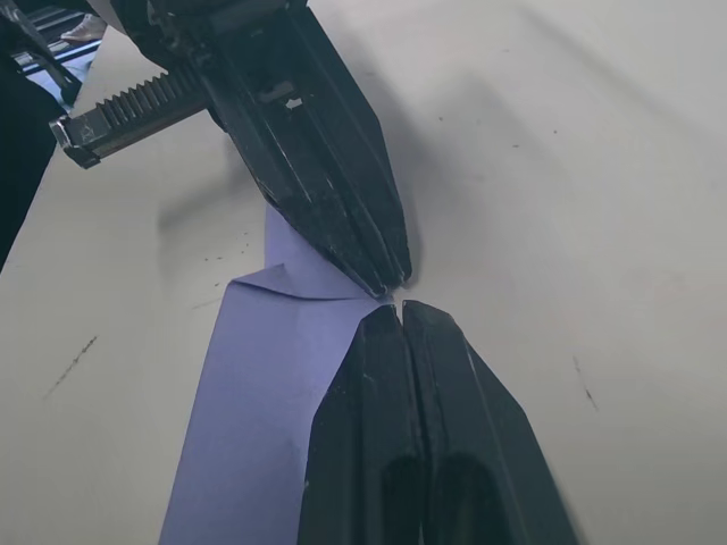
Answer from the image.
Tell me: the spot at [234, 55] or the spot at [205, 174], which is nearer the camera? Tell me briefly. The spot at [234, 55] sits closer.
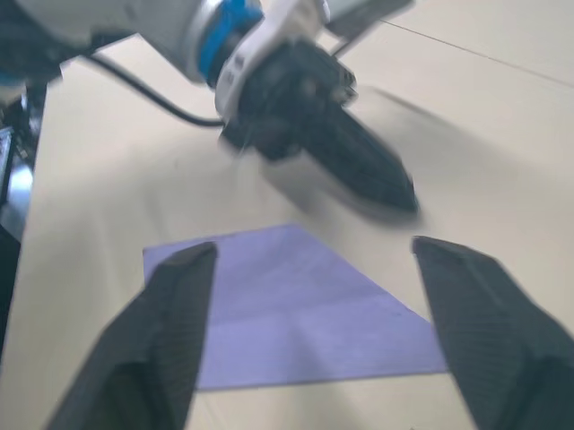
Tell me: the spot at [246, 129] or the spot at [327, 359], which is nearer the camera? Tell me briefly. The spot at [327, 359] sits closer.
